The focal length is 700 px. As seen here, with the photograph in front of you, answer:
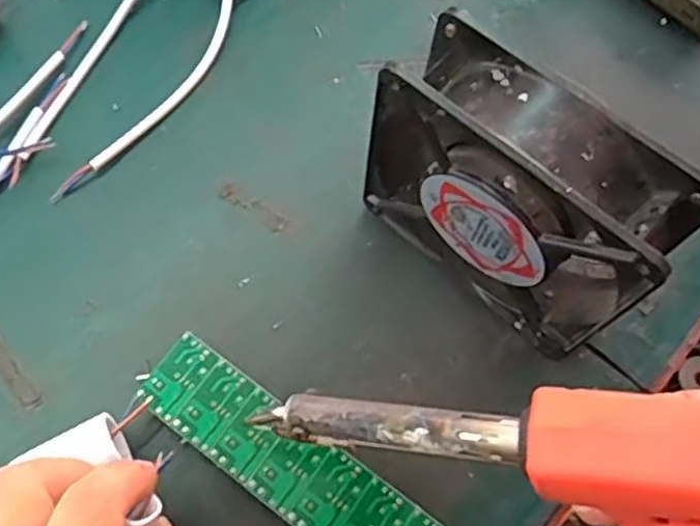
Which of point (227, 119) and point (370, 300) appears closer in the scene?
point (370, 300)

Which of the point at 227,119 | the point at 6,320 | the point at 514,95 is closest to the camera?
the point at 514,95

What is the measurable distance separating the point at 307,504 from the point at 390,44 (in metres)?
0.250

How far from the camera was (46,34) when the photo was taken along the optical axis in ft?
1.276

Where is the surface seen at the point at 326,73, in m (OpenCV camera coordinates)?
(-0.014, -0.108, 0.387)

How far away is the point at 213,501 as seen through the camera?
1.018ft

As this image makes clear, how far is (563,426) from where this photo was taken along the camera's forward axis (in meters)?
0.198

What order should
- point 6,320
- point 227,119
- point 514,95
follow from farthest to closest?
point 227,119 > point 6,320 > point 514,95

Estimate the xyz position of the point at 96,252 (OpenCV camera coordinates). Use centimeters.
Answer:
(-12.7, -0.6, 34.3)

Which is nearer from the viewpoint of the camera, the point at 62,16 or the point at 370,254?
the point at 370,254

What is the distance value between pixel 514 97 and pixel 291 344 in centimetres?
15.3

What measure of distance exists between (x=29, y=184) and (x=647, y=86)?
0.340 meters

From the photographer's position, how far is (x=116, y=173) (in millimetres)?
357

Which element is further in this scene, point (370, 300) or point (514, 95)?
point (370, 300)

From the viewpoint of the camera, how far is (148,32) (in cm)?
39.0

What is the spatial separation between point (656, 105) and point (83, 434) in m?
0.336

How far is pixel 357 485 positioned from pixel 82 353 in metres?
0.139

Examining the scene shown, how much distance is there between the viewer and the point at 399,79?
24.8 cm

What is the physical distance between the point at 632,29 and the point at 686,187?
0.671 feet

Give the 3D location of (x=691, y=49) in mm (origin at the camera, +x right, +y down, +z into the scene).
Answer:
(191, -121, 395)

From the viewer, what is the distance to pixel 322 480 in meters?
0.296

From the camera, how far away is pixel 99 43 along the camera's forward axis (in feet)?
1.260

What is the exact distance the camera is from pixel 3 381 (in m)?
0.318
